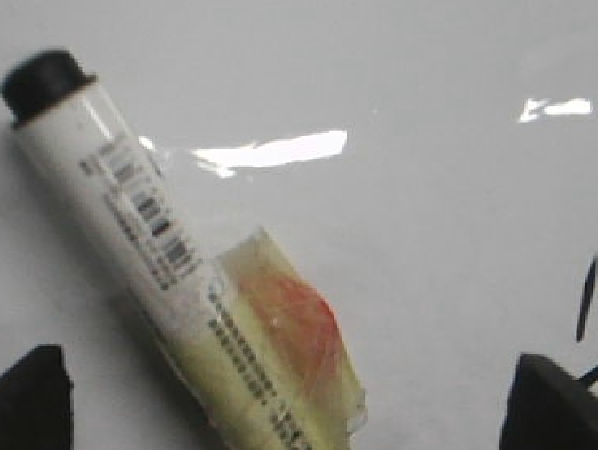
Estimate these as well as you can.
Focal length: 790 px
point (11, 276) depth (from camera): 14.8 cm
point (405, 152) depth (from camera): 16.6 cm
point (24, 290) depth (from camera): 14.9 cm
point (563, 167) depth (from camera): 17.6 cm
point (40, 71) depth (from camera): 12.3 cm
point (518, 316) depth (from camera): 17.9 cm
